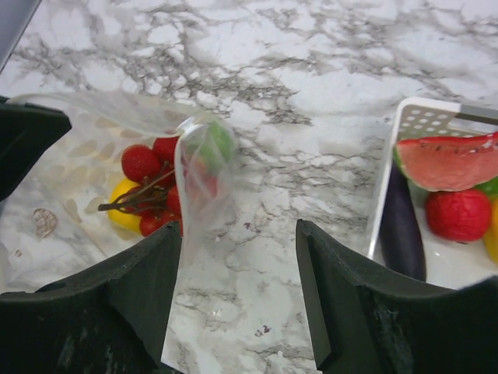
In terms of the image's left and right, which way does the red watermelon slice located at column 438, row 163 go to reach the yellow lemon located at column 130, row 221?

Left

Looking at the picture, is the yellow lemon located at column 130, row 221 down or up from the red watermelon slice located at column 438, row 163? Just say which.

Down

